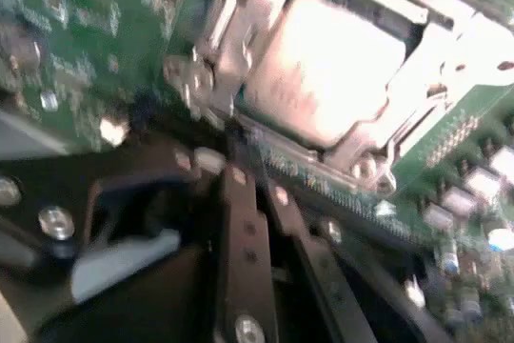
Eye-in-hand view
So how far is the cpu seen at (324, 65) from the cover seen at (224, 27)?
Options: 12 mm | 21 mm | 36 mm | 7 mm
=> 36 mm
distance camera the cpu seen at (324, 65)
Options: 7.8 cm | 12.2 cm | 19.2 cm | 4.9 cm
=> 12.2 cm
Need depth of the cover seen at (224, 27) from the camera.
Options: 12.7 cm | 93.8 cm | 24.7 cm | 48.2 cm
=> 12.7 cm
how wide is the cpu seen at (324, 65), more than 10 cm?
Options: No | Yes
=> No
